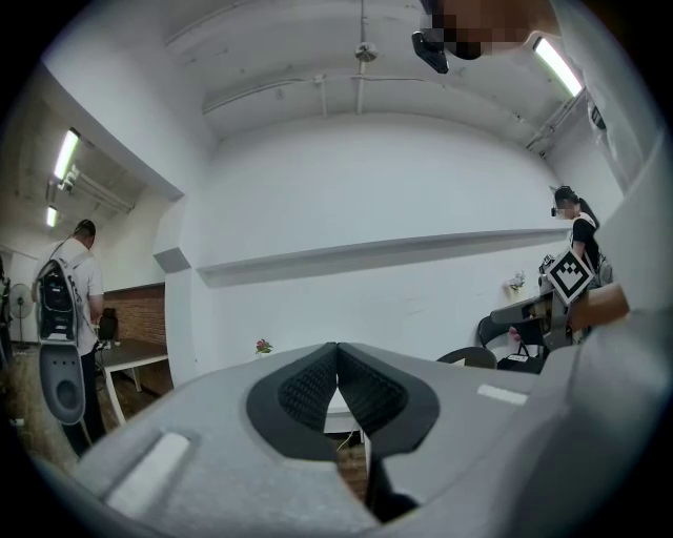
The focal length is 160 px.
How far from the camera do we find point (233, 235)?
1.13 m

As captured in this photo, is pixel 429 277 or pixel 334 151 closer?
pixel 429 277

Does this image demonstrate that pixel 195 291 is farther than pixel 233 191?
No

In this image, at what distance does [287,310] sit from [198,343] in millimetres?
818

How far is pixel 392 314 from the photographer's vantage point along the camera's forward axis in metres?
1.11

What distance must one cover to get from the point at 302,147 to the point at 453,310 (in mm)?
1991

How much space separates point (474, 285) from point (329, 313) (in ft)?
4.13

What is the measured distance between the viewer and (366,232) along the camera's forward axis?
1073 mm

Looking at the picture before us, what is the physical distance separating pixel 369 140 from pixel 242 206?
133.9 cm

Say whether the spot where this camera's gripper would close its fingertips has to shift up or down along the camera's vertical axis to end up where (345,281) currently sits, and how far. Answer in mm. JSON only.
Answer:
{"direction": "down", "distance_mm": 52}

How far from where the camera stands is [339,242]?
1.07m

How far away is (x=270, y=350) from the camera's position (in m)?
1.08

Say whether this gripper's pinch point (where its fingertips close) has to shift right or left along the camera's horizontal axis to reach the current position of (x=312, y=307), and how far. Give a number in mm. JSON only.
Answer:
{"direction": "left", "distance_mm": 185}

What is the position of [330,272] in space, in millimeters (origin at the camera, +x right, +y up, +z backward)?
(-46, -42, -1198)

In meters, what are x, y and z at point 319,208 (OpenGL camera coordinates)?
(-0.131, 0.437, -1.134)

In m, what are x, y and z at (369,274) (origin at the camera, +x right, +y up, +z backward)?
(0.248, -0.058, -1.181)

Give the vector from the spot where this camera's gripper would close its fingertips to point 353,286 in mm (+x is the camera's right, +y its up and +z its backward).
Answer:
(119, -90, -1058)

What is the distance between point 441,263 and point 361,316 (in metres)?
0.79

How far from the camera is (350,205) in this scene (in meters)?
1.13

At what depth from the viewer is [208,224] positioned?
3.861 ft

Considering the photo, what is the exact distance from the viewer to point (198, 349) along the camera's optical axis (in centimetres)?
94.3

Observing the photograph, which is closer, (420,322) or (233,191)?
(420,322)

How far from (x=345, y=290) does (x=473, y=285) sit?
111.9 cm

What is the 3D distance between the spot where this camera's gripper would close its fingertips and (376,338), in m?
1.11

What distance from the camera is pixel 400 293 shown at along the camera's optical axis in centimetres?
113.9
